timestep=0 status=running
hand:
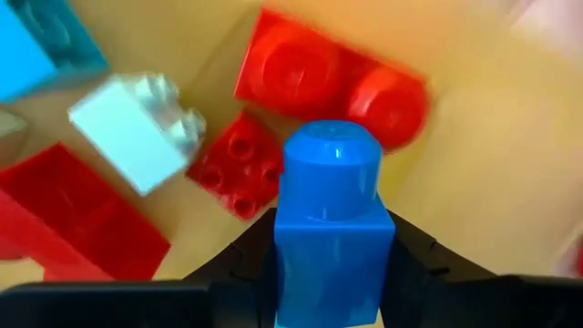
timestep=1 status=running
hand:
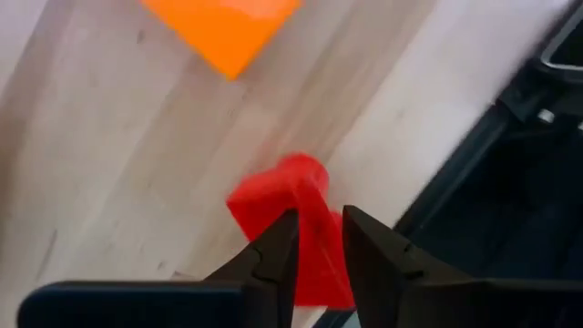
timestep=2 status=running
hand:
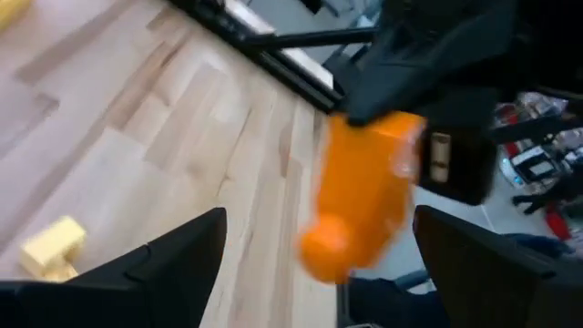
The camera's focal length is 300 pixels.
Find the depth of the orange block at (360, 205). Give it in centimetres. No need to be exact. Looking through the camera, the orange block at (360, 205) is about 12 cm away.
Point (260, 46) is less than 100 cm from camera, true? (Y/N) Y
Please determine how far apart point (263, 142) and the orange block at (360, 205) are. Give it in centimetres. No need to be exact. The distance separating point (263, 142) and the orange block at (360, 205) is roughly 34 cm.
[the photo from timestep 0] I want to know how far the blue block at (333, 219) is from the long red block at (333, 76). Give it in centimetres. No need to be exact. As the crow flies, the blue block at (333, 219) to the long red block at (333, 76) is 4 cm.
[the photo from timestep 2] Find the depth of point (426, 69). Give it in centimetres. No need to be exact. Point (426, 69) lies at roughly 12 cm from the camera.
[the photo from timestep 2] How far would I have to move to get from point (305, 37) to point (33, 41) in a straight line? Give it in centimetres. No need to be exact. In the real scene, point (305, 37) and point (33, 41) are separated by 36 cm, point to point.
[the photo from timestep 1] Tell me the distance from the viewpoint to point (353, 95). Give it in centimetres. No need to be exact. The distance between the lens and point (353, 95) is 14 cm.
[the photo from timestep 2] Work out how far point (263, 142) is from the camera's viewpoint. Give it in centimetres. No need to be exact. Point (263, 142) has a depth from the camera of 44 cm.
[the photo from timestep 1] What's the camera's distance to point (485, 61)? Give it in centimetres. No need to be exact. Along the camera's viewing axis, point (485, 61) is 15 cm out.
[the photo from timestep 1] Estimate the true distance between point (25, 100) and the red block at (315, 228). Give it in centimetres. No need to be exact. The distance separating point (25, 100) and the red block at (315, 228) is roughly 12 cm.
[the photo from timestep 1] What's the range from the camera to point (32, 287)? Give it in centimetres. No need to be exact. Point (32, 287) appears at a camera distance of 13 cm.
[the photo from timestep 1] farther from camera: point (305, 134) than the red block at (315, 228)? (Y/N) Y
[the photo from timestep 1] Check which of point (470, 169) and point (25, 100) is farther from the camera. Given point (470, 169) and point (25, 100), the farther one from the lens is point (470, 169).
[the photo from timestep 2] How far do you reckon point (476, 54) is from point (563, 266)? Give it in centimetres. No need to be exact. Point (476, 54) and point (563, 266) are 9 cm apart.
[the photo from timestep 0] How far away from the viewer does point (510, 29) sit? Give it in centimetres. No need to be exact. The picture puts point (510, 29) at a depth of 12 cm.
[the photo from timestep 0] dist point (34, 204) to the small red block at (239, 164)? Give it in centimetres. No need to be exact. As the crow flies, point (34, 204) to the small red block at (239, 164) is 7 cm.
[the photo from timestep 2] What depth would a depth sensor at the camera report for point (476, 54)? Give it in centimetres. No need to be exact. From where the picture was taken, point (476, 54) is about 12 cm away.
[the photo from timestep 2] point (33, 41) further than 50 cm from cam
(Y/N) N
